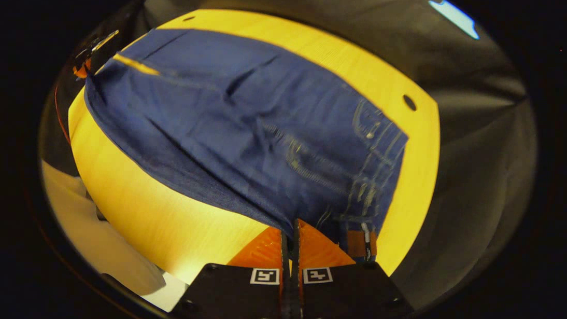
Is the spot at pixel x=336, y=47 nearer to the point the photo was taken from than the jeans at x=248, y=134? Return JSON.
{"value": false}
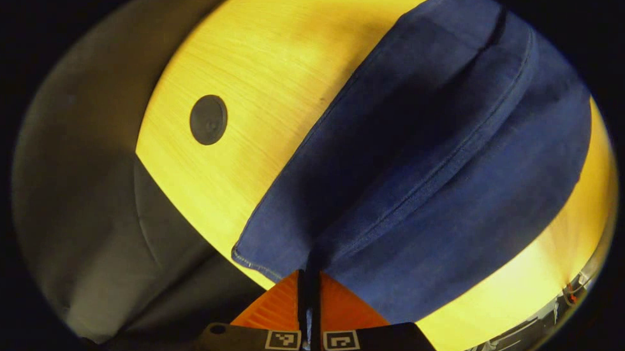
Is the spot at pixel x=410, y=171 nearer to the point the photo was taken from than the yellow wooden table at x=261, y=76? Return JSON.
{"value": true}
